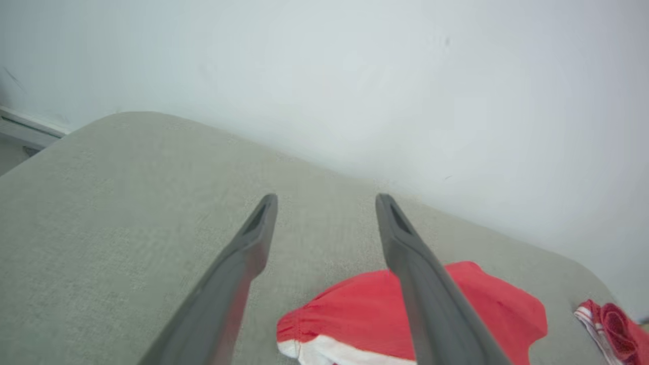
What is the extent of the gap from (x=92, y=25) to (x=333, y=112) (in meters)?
0.477

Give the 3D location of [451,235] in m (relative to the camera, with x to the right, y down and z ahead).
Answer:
(0.212, 0.101, 0.399)

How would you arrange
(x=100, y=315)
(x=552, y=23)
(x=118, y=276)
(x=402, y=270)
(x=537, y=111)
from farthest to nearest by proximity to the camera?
(x=537, y=111) > (x=552, y=23) > (x=118, y=276) > (x=100, y=315) > (x=402, y=270)

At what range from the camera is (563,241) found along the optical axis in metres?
0.654

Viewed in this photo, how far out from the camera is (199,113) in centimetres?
51.8

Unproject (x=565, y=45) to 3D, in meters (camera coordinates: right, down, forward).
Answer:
(0.409, -0.218, 0.388)

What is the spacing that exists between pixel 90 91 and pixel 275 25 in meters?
0.437

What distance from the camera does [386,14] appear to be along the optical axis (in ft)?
1.275

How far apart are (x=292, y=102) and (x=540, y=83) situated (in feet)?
1.504

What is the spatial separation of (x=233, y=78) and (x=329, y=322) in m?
0.449

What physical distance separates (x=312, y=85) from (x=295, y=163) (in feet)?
0.547

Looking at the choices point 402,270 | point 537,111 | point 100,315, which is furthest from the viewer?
point 537,111

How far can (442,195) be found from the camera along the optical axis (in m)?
0.595

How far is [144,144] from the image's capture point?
12.47 inches

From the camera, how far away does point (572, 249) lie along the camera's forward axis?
0.669 m

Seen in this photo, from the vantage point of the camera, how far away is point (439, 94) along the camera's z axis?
454 millimetres

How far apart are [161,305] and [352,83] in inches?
16.66

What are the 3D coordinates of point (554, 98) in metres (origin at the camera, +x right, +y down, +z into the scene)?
(0.435, -0.143, 0.438)

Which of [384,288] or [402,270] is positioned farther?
[384,288]

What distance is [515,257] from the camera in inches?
16.83

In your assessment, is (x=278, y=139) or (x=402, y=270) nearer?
(x=402, y=270)

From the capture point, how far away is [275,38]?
0.422 m

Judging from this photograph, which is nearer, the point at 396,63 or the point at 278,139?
the point at 396,63
